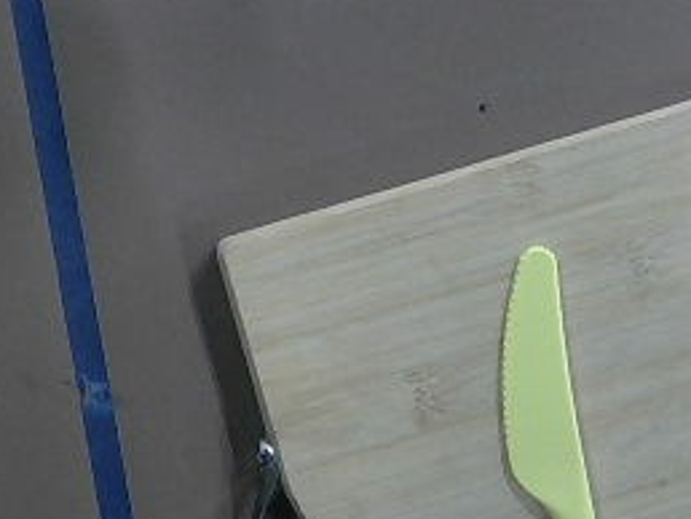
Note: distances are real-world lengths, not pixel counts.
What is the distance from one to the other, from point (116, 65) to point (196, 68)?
0.025 m

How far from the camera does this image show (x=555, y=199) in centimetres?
39.6

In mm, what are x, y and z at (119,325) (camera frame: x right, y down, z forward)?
(-71, 21, 388)

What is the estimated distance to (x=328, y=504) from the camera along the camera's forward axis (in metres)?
0.390

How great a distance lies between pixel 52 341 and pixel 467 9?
6.65 inches

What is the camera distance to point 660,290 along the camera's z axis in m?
0.401

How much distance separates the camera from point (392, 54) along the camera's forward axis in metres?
0.398

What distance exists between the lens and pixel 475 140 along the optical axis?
40.2cm

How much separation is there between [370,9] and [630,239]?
0.358 feet

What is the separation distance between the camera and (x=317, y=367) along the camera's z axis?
387 mm

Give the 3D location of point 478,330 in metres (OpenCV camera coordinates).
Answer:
(0.041, 0.022, 0.393)

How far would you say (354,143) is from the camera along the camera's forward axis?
397 mm

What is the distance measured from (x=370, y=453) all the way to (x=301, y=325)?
0.045 m

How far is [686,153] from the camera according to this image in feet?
1.316

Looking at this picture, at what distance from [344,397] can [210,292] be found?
0.053 metres

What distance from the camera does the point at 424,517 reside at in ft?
1.291

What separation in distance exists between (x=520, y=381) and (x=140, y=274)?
0.123m

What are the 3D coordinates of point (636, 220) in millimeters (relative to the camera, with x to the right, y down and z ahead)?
(91, -12, 399)
